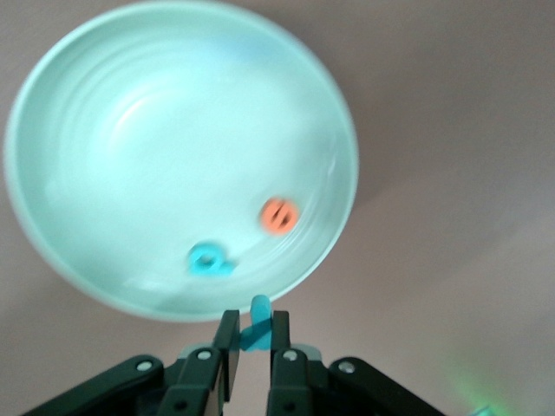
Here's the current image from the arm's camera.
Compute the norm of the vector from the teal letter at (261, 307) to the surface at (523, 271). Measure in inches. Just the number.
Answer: 11.6
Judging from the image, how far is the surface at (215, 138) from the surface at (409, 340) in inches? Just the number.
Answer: 10.8
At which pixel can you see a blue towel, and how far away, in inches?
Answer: Not in frame
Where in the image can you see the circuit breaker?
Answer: Not in frame
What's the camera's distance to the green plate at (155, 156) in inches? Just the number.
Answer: 8.2
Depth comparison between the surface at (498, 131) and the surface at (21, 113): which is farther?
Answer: surface at (498, 131)
